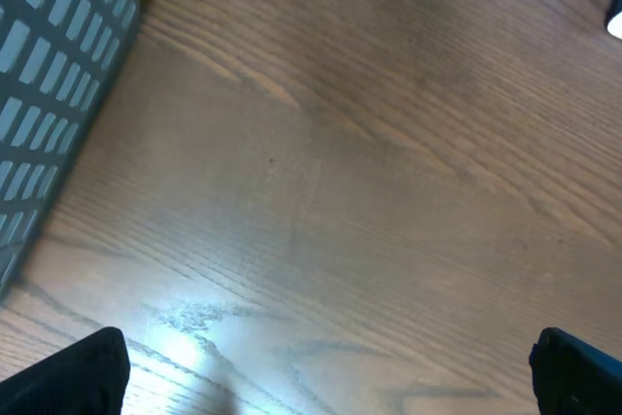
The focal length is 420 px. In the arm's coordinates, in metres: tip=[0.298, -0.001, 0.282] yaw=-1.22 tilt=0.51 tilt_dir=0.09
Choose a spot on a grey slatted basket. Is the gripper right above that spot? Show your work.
Grey slatted basket: at (22, 35)
Spot straight below the gripper: (278, 252)
Error right in the picture ≈ -0.139 m
Error up in the picture ≈ 0.123 m
Picture right, in the arm's axes = (cos(yaw), sin(yaw)) = (cos(-1.22), sin(-1.22)) = (0.344, -0.939)
Picture up, in the arm's axes = (-sin(yaw), cos(yaw)) = (0.939, 0.344)
Move = error right × picture right + error up × picture up = -0.139 × (0.344, -0.939) + 0.123 × (0.939, 0.344) = (0.068, 0.173) m
Target = tip + move = (0.298, -0.001) + (0.068, 0.173) = (0.366, 0.172) m
Length of the move = √(0.068² + 0.173²) = 0.186 m
Lined up (within 0.02 m)? 0.186 ≥ 0.02, so no
